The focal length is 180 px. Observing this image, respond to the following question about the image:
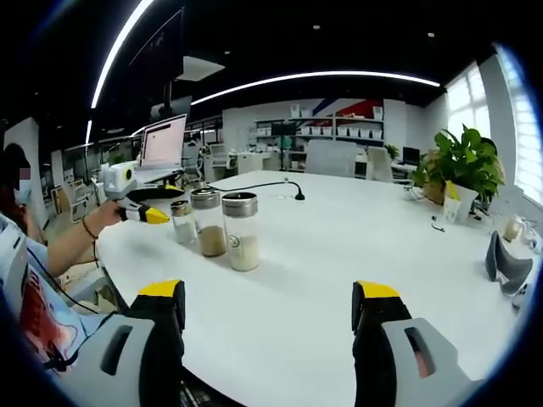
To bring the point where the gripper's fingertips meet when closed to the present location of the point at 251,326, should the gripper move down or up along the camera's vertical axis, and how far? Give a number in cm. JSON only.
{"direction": "down", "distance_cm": 9.7}

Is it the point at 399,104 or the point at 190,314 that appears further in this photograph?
the point at 399,104

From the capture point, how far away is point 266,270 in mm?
287

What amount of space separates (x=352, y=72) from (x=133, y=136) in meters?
6.507

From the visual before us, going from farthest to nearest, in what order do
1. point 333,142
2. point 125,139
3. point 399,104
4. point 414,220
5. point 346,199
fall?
point 125,139
point 399,104
point 333,142
point 346,199
point 414,220

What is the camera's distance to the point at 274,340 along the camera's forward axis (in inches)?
6.31

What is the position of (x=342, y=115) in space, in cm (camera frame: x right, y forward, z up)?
(211.8, 446.5, 252.0)

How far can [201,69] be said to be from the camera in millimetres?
2452

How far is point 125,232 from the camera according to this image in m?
0.393

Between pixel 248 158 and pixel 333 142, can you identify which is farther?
pixel 248 158

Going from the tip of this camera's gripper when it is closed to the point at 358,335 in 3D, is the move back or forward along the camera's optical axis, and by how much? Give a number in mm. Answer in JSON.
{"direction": "back", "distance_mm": 68}

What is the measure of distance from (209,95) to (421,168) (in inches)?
199.53

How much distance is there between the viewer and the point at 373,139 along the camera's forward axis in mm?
4103

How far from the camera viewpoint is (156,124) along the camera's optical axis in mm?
722

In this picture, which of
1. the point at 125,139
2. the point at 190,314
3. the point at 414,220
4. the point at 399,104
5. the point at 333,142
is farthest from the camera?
the point at 125,139

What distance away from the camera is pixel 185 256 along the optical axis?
1.047ft

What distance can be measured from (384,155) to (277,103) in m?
4.581

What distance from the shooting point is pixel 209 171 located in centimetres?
411.4

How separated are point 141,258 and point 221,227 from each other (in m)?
0.200

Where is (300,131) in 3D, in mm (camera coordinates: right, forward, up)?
(962, 5161, 2171)

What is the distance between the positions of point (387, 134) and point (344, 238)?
16.542ft

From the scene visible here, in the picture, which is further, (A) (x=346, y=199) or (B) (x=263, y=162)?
(B) (x=263, y=162)

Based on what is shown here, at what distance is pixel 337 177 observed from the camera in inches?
43.42

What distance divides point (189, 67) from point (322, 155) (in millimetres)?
2844

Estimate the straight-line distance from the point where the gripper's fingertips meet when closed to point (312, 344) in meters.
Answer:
0.115

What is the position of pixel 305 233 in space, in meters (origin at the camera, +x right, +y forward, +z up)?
(0.083, 0.410, -0.074)

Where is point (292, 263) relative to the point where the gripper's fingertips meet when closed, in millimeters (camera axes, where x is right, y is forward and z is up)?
(30, 180, -55)
